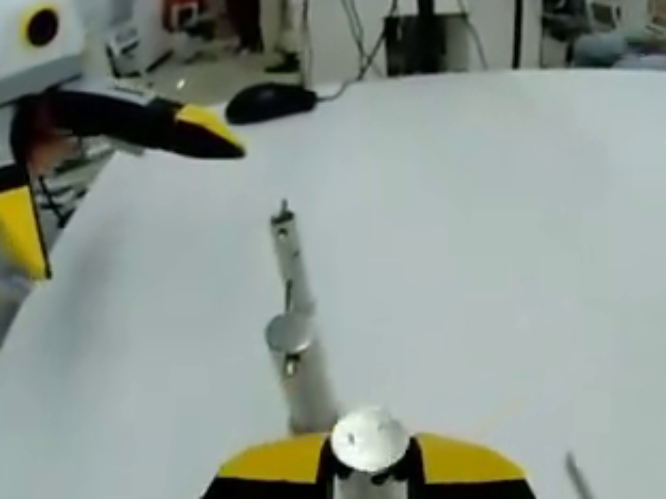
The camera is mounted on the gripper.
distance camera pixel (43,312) 27.7 centimetres
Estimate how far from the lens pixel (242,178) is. 39.8 centimetres
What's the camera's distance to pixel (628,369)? 19.0 centimetres
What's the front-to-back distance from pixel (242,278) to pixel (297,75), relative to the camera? 303.1 centimetres
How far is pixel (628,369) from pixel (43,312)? 37.1 centimetres
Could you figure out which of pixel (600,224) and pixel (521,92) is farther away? pixel (521,92)
